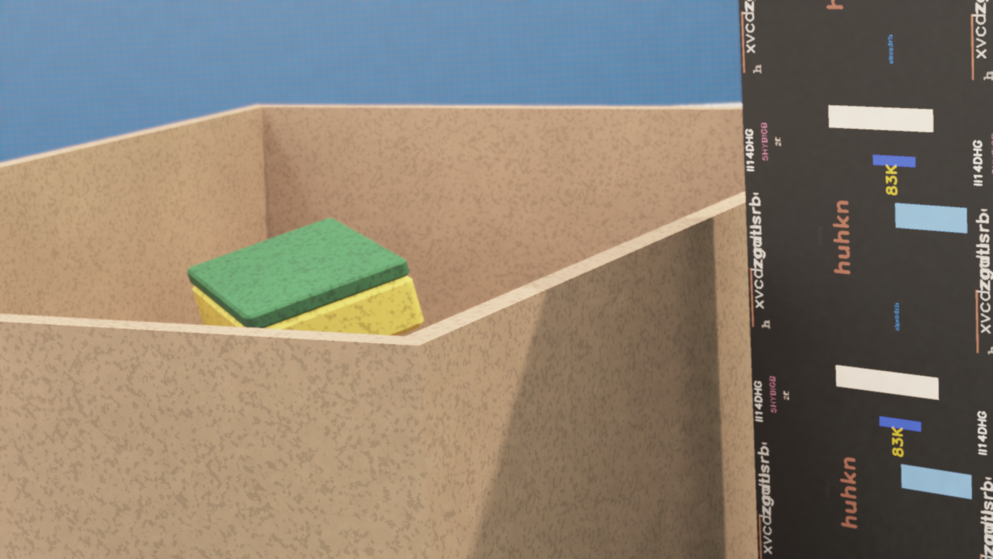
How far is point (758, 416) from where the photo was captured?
1.984 feet

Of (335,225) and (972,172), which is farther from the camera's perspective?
(335,225)

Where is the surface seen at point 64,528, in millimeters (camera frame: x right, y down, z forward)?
(-101, 58, 552)

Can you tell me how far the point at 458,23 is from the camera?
13.094 feet

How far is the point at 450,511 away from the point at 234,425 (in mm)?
52

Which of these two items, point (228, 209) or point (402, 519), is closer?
point (402, 519)

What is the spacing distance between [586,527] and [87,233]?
352mm

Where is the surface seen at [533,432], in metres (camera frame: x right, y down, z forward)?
(0.009, 0.035, 0.548)

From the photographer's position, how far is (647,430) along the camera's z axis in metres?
0.607

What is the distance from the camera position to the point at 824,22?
0.570 metres

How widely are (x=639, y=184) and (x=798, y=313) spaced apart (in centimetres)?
31.4

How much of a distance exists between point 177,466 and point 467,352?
0.072 meters

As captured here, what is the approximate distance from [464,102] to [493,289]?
3.092m

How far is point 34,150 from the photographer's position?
4070 millimetres

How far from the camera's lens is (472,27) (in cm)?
399.1

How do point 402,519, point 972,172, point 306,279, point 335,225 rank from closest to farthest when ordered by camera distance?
point 402,519 < point 972,172 < point 306,279 < point 335,225

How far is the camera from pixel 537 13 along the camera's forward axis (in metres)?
3.981

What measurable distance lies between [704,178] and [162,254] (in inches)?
8.33

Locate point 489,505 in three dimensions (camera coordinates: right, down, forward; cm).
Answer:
(-0.2, 5.1, 52.9)

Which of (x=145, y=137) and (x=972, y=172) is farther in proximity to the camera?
(x=145, y=137)

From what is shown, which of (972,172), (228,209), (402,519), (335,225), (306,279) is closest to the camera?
(402,519)

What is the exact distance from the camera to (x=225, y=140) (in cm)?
95.0

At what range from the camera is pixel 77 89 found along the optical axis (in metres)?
4.046
